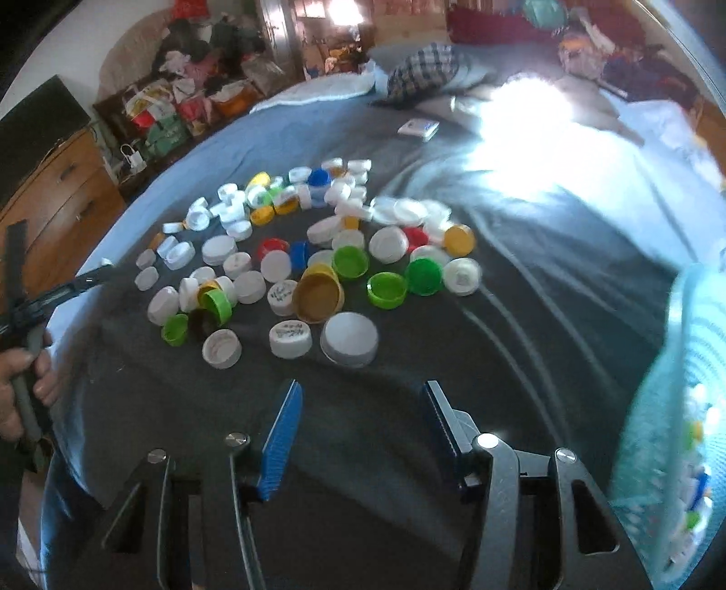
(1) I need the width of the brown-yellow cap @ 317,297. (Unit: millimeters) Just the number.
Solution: 40
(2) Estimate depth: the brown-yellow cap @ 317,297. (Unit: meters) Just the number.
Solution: 0.205
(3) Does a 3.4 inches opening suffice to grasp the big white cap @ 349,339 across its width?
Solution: Yes
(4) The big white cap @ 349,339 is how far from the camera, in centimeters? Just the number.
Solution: 18.8
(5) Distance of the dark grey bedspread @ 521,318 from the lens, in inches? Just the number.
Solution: 7.8
